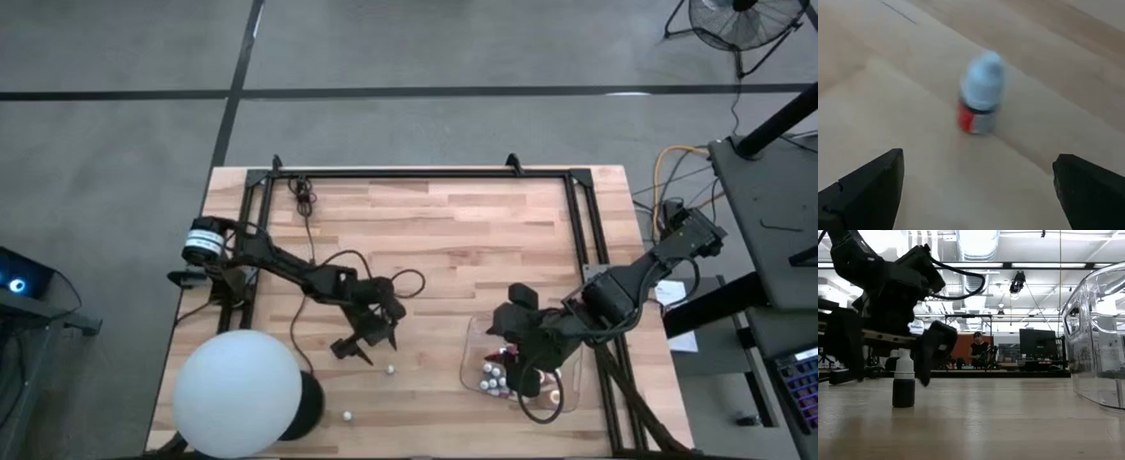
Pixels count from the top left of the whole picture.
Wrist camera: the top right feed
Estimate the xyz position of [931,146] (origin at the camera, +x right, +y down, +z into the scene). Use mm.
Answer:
(-20, 16, 128)

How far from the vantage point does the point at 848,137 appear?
0.125 meters

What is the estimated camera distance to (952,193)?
4.68 inches

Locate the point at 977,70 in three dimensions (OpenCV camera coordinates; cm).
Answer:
(0.2, -1.7, 10.1)

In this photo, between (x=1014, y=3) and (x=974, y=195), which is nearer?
(x=974, y=195)

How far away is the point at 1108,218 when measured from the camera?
0.255 ft

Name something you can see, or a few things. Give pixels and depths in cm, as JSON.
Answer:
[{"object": "bottle", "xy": [980, 94], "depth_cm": 10.4}]

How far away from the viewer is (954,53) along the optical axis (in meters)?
0.159

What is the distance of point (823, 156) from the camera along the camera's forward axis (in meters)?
0.119

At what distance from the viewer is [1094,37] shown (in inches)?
7.15

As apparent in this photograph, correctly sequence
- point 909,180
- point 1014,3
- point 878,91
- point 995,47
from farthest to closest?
point 1014,3
point 995,47
point 878,91
point 909,180

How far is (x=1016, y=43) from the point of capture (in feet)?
0.556

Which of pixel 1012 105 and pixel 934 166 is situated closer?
pixel 934 166

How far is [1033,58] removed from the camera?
0.165 metres

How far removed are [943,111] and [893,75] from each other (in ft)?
0.116

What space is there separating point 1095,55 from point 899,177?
14.5 centimetres

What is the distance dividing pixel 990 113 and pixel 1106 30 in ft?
0.407

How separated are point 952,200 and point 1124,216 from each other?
6.8 cm
